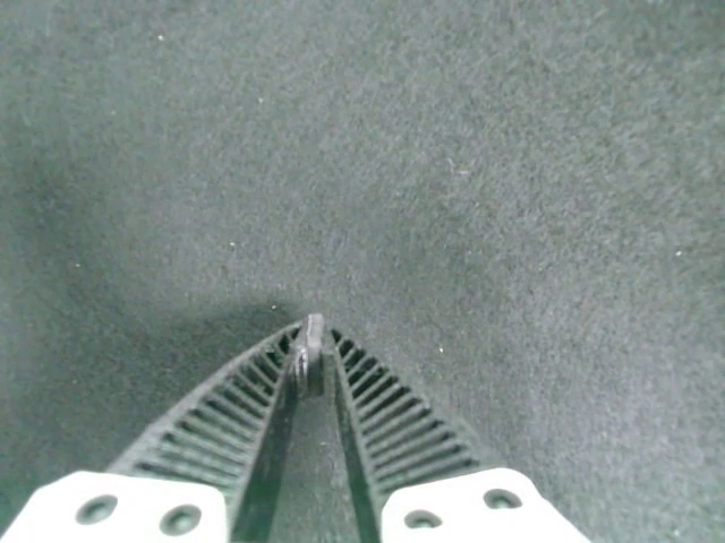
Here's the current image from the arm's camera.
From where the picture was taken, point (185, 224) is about 143 millimeters away.
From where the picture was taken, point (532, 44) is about 133 millimeters away.
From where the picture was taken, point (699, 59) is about 129 millimeters away.
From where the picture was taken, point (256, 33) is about 140 millimeters away.
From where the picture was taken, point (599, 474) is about 123 millimeters away.
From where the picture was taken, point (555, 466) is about 124 millimeters away.
